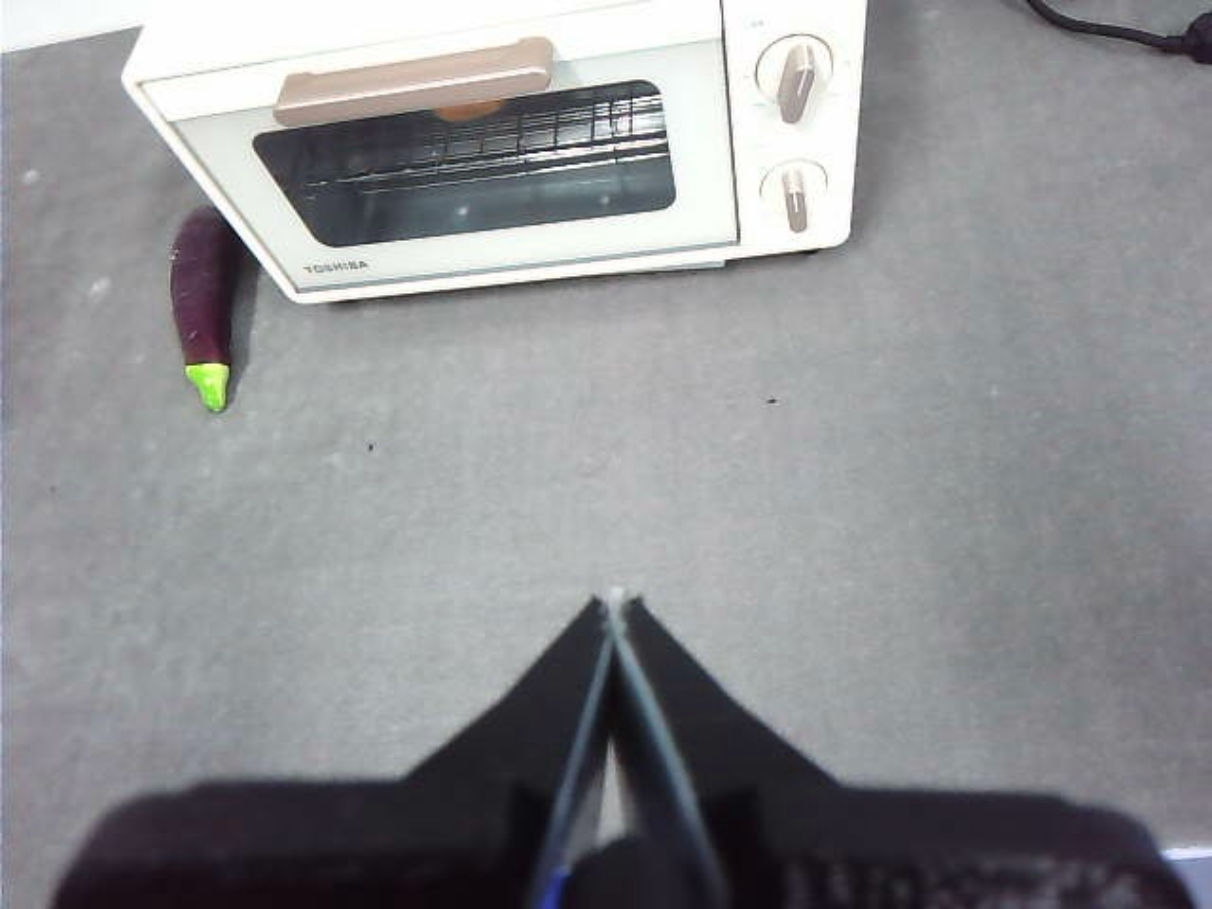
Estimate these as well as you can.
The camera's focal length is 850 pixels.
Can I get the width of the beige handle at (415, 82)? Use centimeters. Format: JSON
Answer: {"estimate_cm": 2.3}
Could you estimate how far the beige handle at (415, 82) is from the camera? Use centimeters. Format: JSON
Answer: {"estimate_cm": 39.4}
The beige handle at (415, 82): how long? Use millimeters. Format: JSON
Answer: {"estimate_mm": 129}
